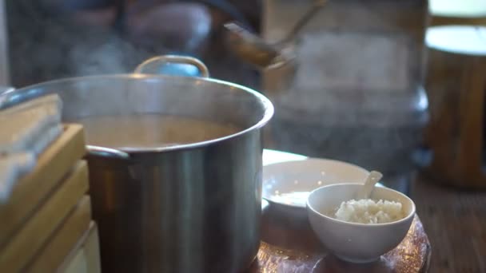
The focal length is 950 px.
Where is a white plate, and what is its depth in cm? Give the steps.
Position in the image: (305, 179)
Edges: (263, 187), (366, 170)
Span in pixels = √((366 − 263)² + (187 − 170)²) = 104 px
Actual span ≈ 14.7 cm
Depth = focal length × actual span ÷ span in pixels = 950 × 14.7 ÷ 104 = 134.3 cm
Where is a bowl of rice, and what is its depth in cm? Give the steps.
Position in the image: (359, 220)
Edges: (308, 215), (410, 224)
Span in pixels = √((410 − 308)² + (224 − 215)²) = 102 px
Actual span ≈ 12.0 cm
Depth = focal length × actual span ÷ span in pixels = 950 × 12.0 ÷ 102 = 111.8 cm
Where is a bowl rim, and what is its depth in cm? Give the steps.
Position in the image: (360, 223)
Edges: (305, 203), (415, 211)
Span in pixels = √((415 − 305)² + (211 − 203)²) = 110 px
Actual span ≈ 12.9 cm
Depth = focal length × actual span ÷ span in pixels = 950 × 12.9 ÷ 110 = 111.4 cm
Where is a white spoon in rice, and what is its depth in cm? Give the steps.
Position in the image: (368, 185)
Edges: (358, 199), (378, 172)
Span in pixels = √((378 − 358)² + (199 − 172)²) = 34 px
Actual span ≈ 4.3 cm
Depth = focal length × actual span ÷ span in pixels = 950 × 4.3 ÷ 34 = 120.1 cm
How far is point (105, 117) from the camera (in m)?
1.206
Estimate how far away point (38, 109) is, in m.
0.870
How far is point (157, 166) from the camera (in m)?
0.970
